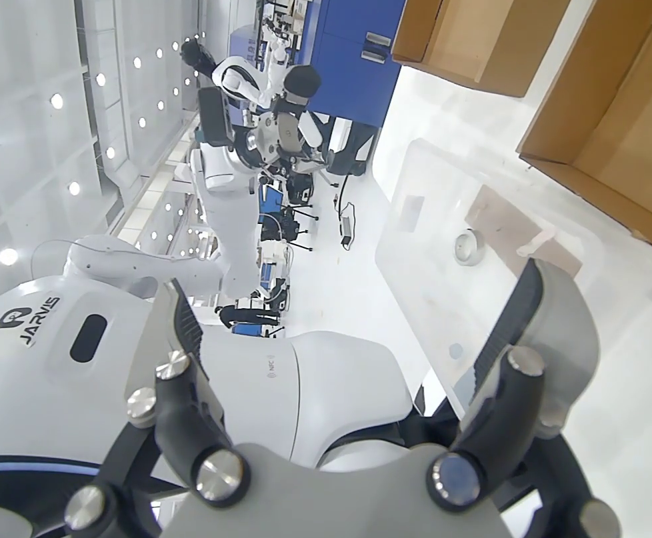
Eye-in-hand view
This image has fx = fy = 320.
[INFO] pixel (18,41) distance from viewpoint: 308 centimetres
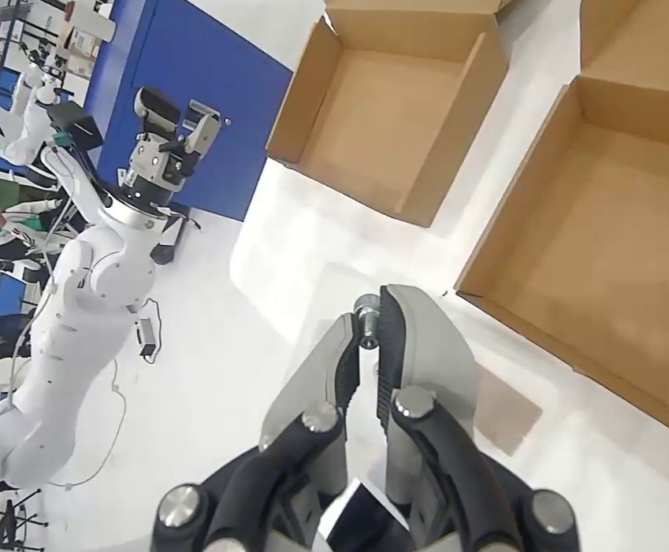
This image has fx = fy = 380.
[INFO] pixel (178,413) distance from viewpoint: 239 centimetres
